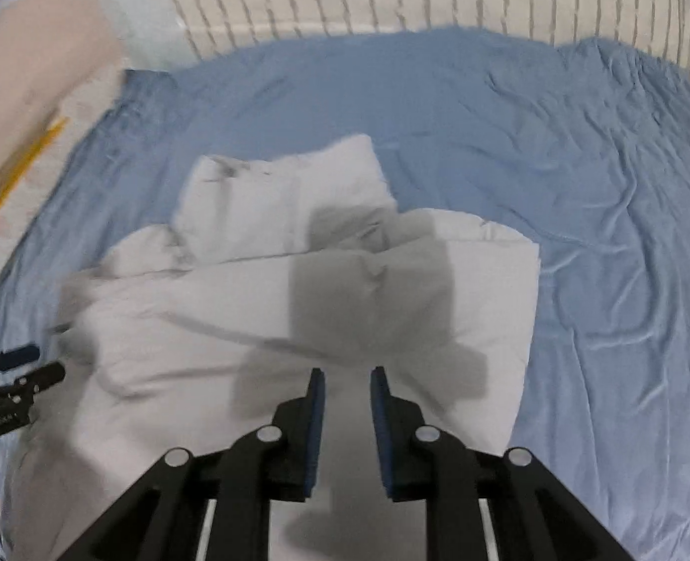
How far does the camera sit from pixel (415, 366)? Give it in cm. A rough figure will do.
15
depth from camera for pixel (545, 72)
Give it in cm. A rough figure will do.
42
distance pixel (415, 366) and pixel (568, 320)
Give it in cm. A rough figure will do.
15
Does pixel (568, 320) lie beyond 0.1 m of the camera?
Yes
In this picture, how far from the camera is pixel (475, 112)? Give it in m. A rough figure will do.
0.36
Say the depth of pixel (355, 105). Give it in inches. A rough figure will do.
16
